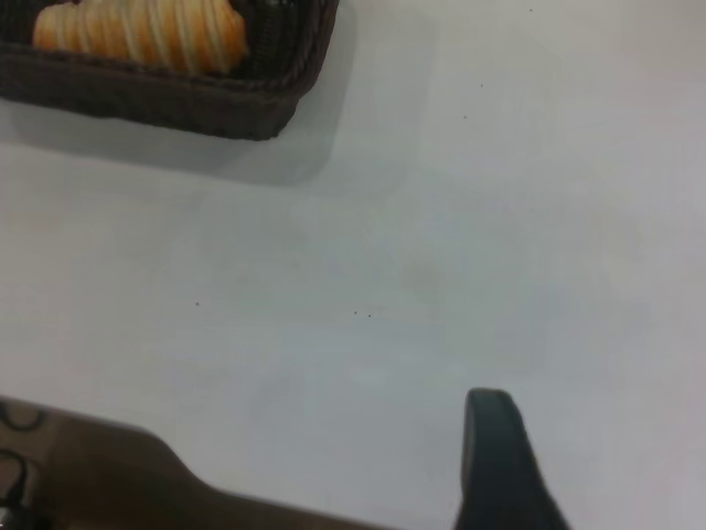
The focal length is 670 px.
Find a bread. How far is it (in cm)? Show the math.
Position in the image: (143, 34)
Opposite edges: (33, 38), (245, 38)
Apparent size = 245 - 33 = 212 px
Physical size ≈ 15.5 cm
Distance from the camera = focal length × physical size / apparent size = 670 × 15.5 / 212 = 49.0 cm
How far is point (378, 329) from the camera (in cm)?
45.5
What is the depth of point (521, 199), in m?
0.50
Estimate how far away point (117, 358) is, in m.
0.44
